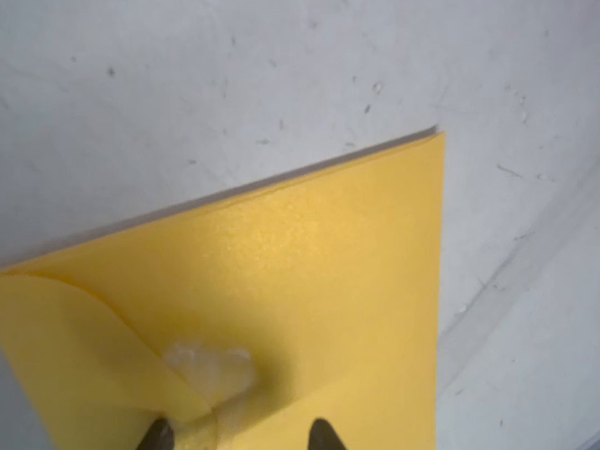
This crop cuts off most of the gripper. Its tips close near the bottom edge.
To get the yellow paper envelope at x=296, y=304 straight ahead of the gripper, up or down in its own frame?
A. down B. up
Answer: B.
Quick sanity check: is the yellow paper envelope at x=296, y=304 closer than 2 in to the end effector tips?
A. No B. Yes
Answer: B.
